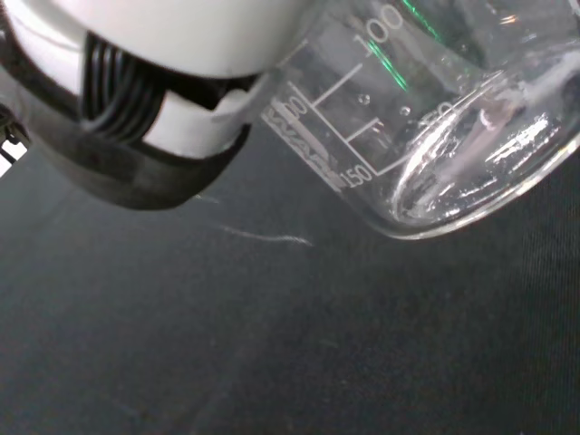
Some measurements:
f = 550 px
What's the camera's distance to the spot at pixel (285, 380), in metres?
0.168
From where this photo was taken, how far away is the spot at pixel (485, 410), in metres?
0.127
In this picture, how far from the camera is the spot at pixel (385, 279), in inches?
6.9
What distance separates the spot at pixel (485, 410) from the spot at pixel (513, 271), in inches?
1.6
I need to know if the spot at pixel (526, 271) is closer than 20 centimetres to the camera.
Yes.
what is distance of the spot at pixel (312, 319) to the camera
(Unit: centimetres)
18.1
